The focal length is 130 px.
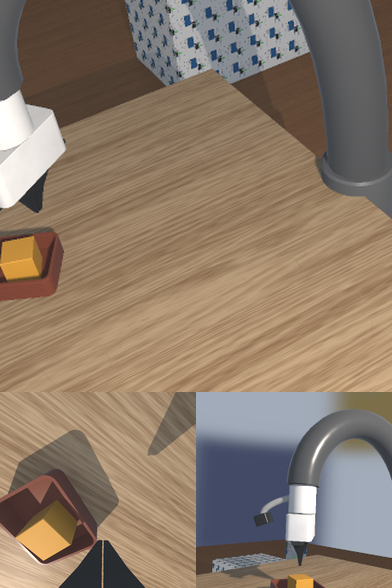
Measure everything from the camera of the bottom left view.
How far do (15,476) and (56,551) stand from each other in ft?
0.291

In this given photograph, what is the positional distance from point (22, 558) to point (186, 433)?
251mm

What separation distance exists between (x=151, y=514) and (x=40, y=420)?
0.502ft

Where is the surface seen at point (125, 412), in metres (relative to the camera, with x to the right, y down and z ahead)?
(0.025, -0.069, 0.112)

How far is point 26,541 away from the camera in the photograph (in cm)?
11.8

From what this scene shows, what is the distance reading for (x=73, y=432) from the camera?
11.9 centimetres

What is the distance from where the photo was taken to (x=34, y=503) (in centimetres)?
14.5

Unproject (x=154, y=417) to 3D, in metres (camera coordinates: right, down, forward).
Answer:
(0.051, -0.066, 0.112)

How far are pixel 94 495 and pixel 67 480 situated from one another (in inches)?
1.34

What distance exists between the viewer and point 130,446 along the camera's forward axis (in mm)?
122

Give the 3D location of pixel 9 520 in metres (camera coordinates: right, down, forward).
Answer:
(-0.094, 0.033, 0.137)

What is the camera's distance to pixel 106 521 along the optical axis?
15.5cm

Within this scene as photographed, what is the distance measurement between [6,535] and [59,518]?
0.310 ft

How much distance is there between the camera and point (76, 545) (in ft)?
0.493

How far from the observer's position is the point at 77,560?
0.594 ft

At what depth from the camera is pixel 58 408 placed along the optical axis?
11.2 centimetres

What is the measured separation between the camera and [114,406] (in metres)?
0.110
